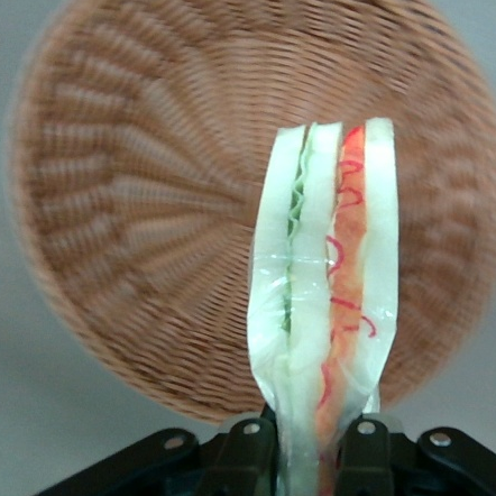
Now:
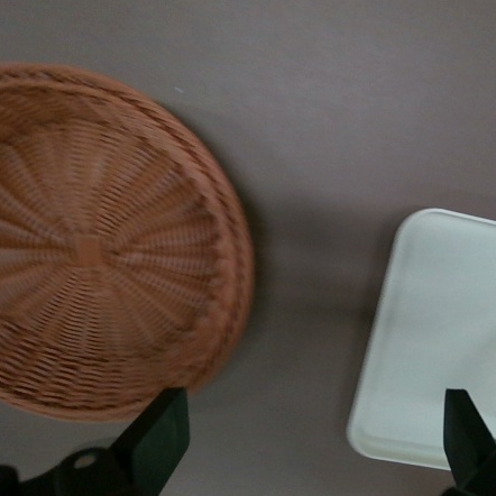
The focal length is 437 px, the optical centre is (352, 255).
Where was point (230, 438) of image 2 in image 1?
hidden
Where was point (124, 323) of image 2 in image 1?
hidden
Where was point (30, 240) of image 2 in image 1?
[192, 180]
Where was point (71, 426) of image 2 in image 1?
[171, 415]
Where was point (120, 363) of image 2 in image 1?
hidden
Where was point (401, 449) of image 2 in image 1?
out of view
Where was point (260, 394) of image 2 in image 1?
[413, 426]
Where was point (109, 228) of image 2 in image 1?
hidden
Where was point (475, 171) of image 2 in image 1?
out of view
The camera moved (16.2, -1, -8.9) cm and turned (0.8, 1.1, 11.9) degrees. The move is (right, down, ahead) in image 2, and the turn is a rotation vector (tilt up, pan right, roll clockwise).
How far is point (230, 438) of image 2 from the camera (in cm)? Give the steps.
Match in image 1: hidden, so can't triangulate
Depth ≈ 44.9 cm
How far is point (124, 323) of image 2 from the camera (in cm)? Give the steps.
Match in image 1: hidden, so can't triangulate
Depth ≈ 40.2 cm
